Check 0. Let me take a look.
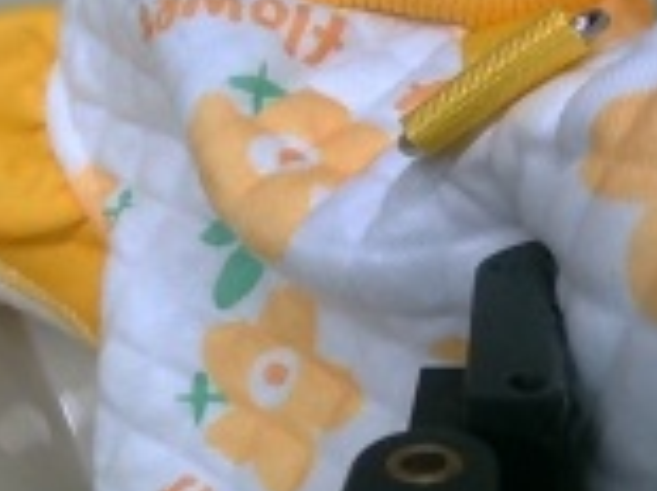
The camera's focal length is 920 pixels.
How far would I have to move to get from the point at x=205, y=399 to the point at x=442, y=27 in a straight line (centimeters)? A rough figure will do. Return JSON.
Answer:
{"estimate_cm": 6}
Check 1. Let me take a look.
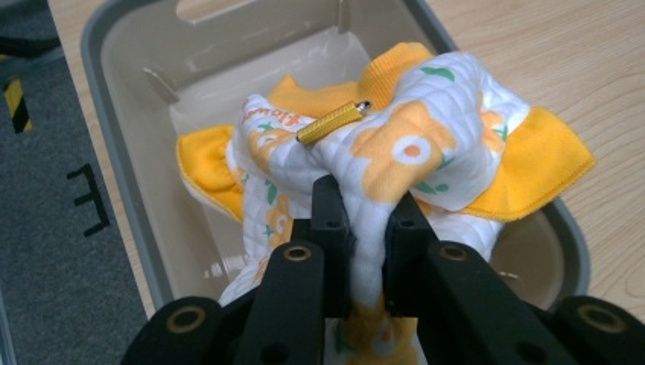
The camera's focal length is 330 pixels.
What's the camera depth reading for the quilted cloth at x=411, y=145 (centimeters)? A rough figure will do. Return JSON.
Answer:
{"estimate_cm": 9}
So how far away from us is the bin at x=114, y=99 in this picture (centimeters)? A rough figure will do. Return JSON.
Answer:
{"estimate_cm": 19}
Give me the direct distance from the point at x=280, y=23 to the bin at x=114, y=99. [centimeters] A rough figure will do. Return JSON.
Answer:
{"estimate_cm": 14}
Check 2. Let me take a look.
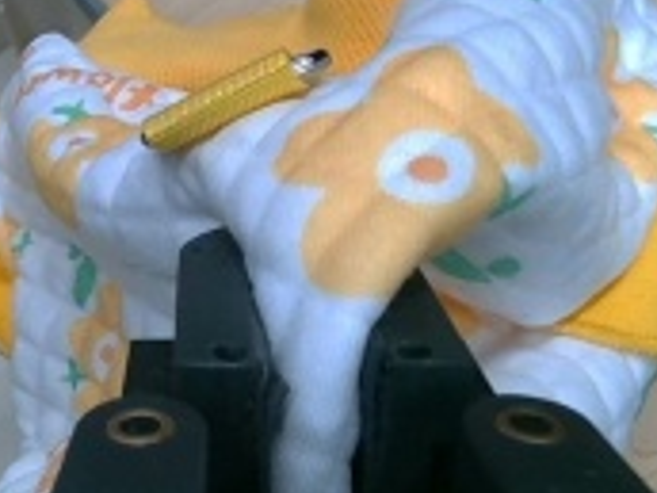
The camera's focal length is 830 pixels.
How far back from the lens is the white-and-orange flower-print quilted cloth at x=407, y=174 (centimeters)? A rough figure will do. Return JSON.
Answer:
{"estimate_cm": 9}
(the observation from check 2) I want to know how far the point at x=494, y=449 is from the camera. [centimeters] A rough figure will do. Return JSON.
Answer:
{"estimate_cm": 7}
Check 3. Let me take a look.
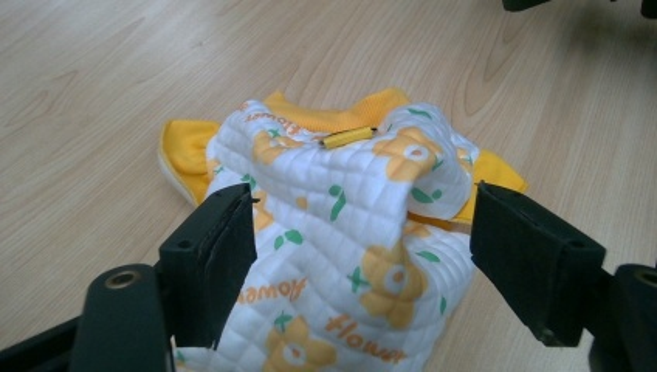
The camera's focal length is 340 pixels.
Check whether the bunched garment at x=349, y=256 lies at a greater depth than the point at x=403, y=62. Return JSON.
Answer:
{"estimate": false}
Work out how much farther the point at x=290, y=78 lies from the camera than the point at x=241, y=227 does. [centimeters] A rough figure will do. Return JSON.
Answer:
{"estimate_cm": 17}
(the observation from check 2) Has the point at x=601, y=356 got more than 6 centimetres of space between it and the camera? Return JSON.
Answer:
{"estimate": true}
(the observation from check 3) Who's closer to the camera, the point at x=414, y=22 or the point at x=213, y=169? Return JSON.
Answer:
{"estimate": "point at x=213, y=169"}
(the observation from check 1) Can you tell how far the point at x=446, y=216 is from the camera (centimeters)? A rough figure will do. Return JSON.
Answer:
{"estimate_cm": 11}
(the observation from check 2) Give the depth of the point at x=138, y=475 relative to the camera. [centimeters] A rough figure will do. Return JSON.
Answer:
{"estimate_cm": 6}
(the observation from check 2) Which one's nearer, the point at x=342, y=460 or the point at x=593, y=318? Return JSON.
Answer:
{"estimate": "point at x=342, y=460"}
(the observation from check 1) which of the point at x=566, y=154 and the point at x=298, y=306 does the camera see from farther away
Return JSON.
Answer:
{"estimate": "point at x=566, y=154"}
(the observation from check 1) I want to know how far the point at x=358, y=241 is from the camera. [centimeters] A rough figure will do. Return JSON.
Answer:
{"estimate_cm": 8}
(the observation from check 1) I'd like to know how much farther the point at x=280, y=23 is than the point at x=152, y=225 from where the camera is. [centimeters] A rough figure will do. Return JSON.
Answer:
{"estimate_cm": 9}
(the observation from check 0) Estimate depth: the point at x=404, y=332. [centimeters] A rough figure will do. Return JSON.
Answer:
{"estimate_cm": 11}
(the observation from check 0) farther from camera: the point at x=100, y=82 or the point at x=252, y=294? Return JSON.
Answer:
{"estimate": "point at x=100, y=82"}
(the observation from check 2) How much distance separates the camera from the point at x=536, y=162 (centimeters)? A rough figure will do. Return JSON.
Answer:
{"estimate_cm": 9}
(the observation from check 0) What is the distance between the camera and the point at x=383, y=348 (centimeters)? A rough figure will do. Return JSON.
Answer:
{"estimate_cm": 12}
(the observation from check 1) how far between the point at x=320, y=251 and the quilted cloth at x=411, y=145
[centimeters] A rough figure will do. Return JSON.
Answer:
{"estimate_cm": 4}
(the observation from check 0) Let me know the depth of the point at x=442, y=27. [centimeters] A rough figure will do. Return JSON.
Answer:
{"estimate_cm": 13}
